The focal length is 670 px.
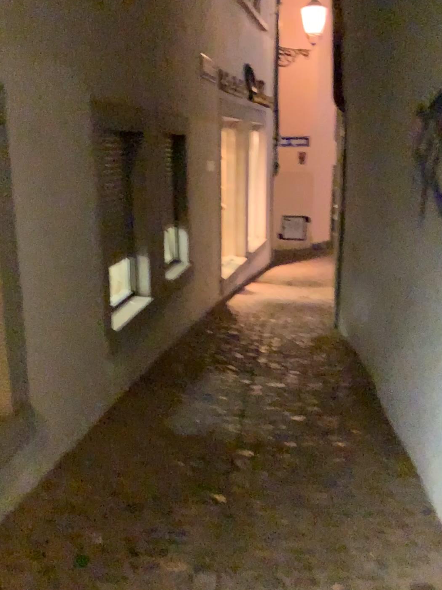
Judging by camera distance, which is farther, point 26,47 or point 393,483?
point 393,483

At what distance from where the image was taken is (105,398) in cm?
385

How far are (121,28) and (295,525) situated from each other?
2.84m

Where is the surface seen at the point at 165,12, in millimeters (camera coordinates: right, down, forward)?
(-393, -2003, 4798)

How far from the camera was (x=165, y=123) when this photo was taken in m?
4.96

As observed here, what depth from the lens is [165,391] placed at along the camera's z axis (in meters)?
4.46

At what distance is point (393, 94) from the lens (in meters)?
4.22

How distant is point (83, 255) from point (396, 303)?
1962 mm

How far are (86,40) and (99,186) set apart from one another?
28.7 inches

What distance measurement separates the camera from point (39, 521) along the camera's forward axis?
270cm

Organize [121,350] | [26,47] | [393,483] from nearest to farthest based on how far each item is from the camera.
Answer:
[26,47] → [393,483] → [121,350]

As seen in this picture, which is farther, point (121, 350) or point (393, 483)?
point (121, 350)

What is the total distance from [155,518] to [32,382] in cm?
78

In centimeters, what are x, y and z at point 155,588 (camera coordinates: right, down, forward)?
(-23, 102, 232)

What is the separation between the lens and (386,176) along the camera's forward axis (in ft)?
14.9

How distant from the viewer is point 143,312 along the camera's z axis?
450 centimetres

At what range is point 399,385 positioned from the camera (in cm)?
393

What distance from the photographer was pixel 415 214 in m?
3.65

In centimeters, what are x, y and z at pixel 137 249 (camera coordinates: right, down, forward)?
(-55, -29, 436)

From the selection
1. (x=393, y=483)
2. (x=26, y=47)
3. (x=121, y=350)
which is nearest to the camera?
(x=26, y=47)

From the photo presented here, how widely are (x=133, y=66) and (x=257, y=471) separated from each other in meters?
2.56

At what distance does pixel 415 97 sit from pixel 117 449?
2442mm
